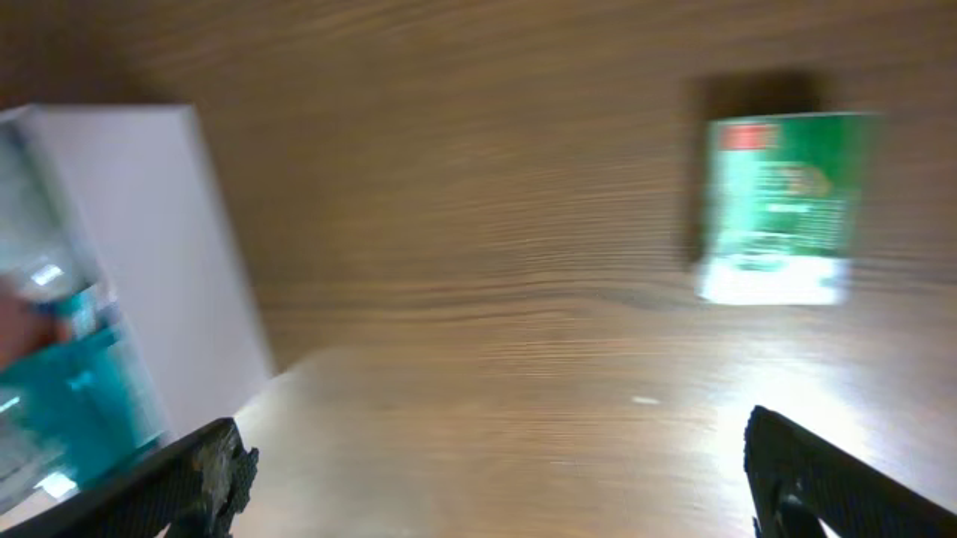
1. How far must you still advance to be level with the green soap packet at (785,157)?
14 cm
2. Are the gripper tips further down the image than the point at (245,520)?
No
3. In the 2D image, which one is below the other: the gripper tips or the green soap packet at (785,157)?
The gripper tips
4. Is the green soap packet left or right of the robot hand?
Right
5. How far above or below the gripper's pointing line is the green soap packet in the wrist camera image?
3 cm up
